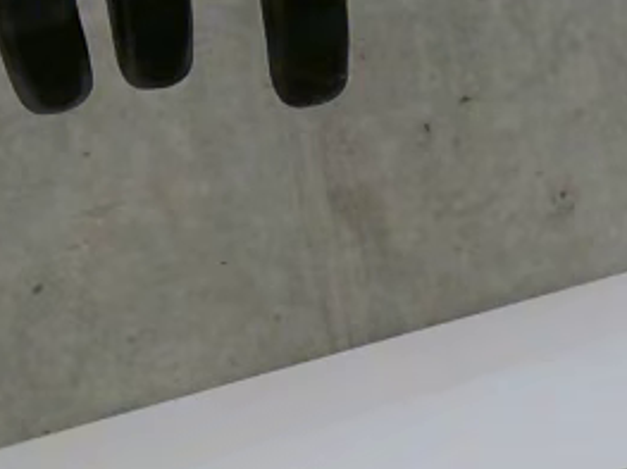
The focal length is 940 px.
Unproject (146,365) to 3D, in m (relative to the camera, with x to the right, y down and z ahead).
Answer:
(-0.119, 0.095, 0.666)

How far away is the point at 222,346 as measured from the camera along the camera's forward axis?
0.69 meters

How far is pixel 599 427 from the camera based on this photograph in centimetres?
45.1

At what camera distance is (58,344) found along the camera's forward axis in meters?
0.65

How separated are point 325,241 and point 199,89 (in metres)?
0.14

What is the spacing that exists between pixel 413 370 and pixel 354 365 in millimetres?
59

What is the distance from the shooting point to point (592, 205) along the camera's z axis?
2.594ft

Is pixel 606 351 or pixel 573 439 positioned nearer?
pixel 573 439

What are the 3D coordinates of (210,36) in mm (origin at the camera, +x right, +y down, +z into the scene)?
(-70, -134, 674)

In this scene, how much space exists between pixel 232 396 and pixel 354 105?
234 millimetres

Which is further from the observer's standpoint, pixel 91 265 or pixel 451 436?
pixel 91 265

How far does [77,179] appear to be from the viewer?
0.65 m

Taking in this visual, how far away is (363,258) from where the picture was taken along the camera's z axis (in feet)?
2.37

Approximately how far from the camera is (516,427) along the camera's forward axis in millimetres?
472

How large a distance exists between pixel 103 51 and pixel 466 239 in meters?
0.31

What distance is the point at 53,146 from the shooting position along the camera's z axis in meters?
0.64

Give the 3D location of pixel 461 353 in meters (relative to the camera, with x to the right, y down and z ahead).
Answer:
(0.102, 0.083, 0.639)

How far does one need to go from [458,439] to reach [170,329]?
0.27m

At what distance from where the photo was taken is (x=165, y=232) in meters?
0.67

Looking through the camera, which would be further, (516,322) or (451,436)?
(516,322)

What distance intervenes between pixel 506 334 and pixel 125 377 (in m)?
0.28
